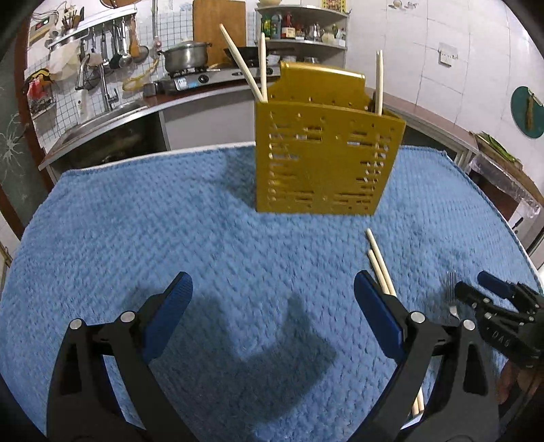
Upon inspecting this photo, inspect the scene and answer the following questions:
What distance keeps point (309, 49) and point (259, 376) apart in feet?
6.951

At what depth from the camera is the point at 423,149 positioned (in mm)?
432

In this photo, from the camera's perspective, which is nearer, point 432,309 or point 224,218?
point 432,309

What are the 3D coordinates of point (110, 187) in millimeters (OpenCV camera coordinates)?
(-279, -51, 282)

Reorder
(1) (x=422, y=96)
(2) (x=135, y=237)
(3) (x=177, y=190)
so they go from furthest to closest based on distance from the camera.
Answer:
(1) (x=422, y=96)
(3) (x=177, y=190)
(2) (x=135, y=237)

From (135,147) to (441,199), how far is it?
3.719 feet

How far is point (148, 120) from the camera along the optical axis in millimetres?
796

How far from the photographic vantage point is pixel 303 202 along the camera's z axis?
23.8 centimetres

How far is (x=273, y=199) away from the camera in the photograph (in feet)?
0.778

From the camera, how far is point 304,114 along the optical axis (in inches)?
6.63

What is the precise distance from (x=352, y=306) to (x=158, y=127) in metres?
1.001

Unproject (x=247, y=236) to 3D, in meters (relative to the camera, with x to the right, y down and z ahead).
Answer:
(-0.026, 0.020, 0.222)

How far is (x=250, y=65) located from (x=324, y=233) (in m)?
1.254

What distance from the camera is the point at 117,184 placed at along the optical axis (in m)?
0.288

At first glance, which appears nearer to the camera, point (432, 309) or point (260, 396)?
point (260, 396)

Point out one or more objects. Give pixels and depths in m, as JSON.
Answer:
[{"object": "yellow perforated utensil holder", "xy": [326, 153], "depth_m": 0.195}, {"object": "sink", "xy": [112, 112], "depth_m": 0.781}, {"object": "blue cloth", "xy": [169, 221], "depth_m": 0.233}, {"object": "pot", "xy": [185, 56], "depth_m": 0.778}]

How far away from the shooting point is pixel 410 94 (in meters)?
1.091

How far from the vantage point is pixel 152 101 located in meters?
0.810
